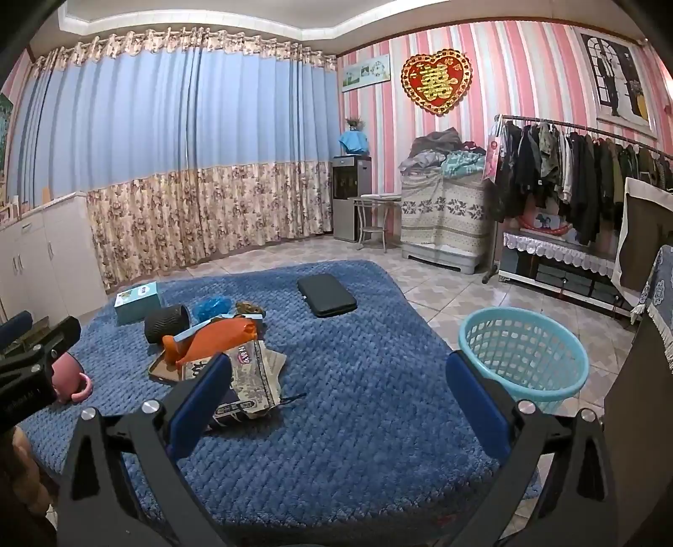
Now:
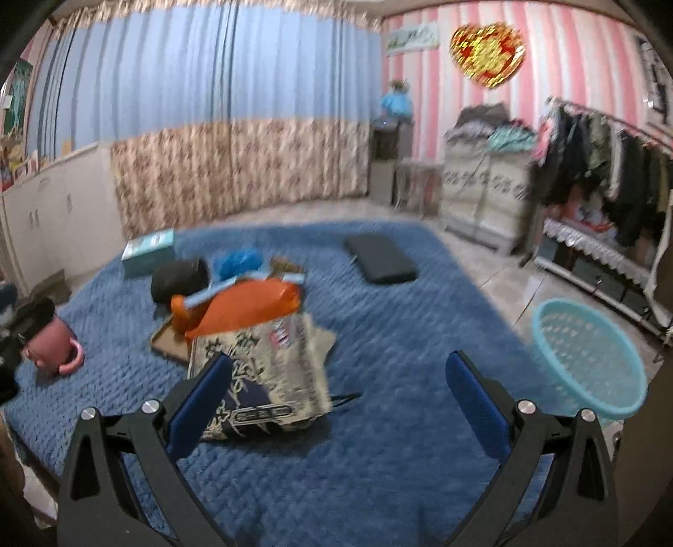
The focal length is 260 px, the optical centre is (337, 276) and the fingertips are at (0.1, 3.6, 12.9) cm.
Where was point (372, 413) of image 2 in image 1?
[315, 407]
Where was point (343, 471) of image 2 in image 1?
[294, 448]
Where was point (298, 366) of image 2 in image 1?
[256, 375]
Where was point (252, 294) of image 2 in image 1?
[223, 329]
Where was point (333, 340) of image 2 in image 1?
[285, 359]
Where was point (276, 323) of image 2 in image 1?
[240, 348]
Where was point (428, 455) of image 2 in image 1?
[359, 435]
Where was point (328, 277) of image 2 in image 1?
[284, 314]
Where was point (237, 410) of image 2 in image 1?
[217, 407]
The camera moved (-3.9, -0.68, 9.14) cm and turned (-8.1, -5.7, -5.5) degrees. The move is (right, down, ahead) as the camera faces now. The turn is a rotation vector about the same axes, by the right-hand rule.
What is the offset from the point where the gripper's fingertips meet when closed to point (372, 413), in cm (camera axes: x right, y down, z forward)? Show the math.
Same point in image 1: (315, 407)
Lens distortion: noticeable, but triangulation still works here
Corrected for the turn = (315, 407) rotated by (8.1, 5.7, 5.5) degrees = (331, 362)
Disparity in y = 362 - 413 = -51 px
Pixels from centre = 362 - 276 = 86 px
Depth = (focal length × move down - pixels from centre × move ahead) / disparity = (260 × (-0.68) - 86 × 9.14) / (-51) = (-176.8 - 786.04) / (-51) = -962.84 / (-51) = 18.9 cm
Right of the camera ≈ 2.9 cm
Down from the camera ≈ 11.1 cm
From the fingertips = (right, down, depth) - fingertips = (2.9, 11.1, 18.9) - (0.1, 3.6, 12.9) = (2.8, 7.5, 6.0) cm
Between the fingers? no
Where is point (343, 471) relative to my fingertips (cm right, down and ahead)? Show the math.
Same point in image 1: (294, 448)
Lens distortion: too large to triangulate
Depth by eye ≈ 14.8 cm
Right of the camera ≈ 0.4 cm
Down from the camera ≈ 14.1 cm
From the fingertips = (right, down, depth) - fingertips = (0.4, 14.1, 14.8) - (0.1, 3.6, 12.9) = (0.3, 10.5, 1.9) cm
Between the fingers? no
